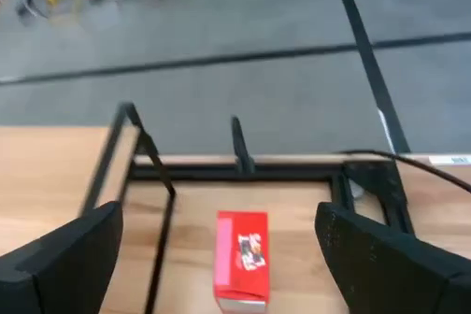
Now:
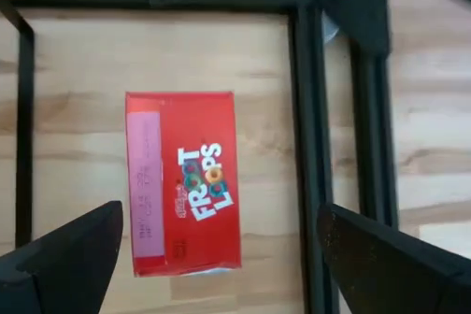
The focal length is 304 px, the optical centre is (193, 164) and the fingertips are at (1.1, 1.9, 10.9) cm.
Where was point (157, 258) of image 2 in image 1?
[225, 286]
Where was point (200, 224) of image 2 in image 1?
[248, 272]
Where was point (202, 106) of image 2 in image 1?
[252, 218]
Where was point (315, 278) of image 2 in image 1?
out of view
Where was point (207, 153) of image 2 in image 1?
[253, 238]
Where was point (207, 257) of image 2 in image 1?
[251, 289]
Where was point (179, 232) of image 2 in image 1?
[237, 274]
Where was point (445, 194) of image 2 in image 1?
out of view
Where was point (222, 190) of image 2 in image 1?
[260, 256]
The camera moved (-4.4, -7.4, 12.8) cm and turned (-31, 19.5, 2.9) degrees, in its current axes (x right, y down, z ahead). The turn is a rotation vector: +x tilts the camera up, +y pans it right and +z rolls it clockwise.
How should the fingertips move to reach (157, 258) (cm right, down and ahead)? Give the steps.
Same point in image 1: (225, 286)
Lens distortion: small
Corrected for the turn = (225, 286) rotated by (31, -19.5, -2.9) degrees = (120, 115)
Shift in y = 115 - 258 = -143 px
Pixels from centre = 115 - 164 = -49 px
Depth = (focal length * move down - pixels from centre * move ahead) / shift = (304 * (-7.4) - (-49) * 12.8) / (-143) = (-2249.6 - (-627.2)) / (-143) = -1622.4 / (-143) = 11.3 cm
Right of the camera = (x - centre x) * depth / focal length = (157 - 193) * 11.3 / 304 = -1.3 cm
Down from the camera = (y - centre y) * depth / focal length = (258 - 164) * 11.3 / 304 = 3.5 cm
From the fingertips = (right, down, depth) - fingertips = (-1.3, 3.5, 11.3) - (1.1, 1.9, 10.9) = (-2.4, 1.6, 0.4) cm
Would closing now pinch that exact spot? maybe
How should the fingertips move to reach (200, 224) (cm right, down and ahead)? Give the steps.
Same point in image 1: (248, 272)
Lens distortion: small
Corrected for the turn = (248, 272) rotated by (31, -19.5, -2.9) degrees = (142, 101)
Shift in y = 101 - 224 = -123 px
Pixels from centre = 101 - 164 = -63 px
Depth = (focal length * move down - pixels from centre * move ahead) / shift = (304 * (-7.4) - (-63) * 12.8) / (-123) = (-2249.6 - (-806.4)) / (-123) = -1443.2 / (-123) = 11.7 cm
Right of the camera = (x - centre x) * depth / focal length = (200 - 193) * 11.7 / 304 = 0.3 cm
Down from the camera = (y - centre y) * depth / focal length = (224 - 164) * 11.7 / 304 = 2.3 cm
From the fingertips = (right, down, depth) - fingertips = (0.3, 2.3, 11.7) - (1.1, 1.9, 10.9) = (-0.8, 0.4, 0.8) cm
Would closing now pinch that exact spot? maybe
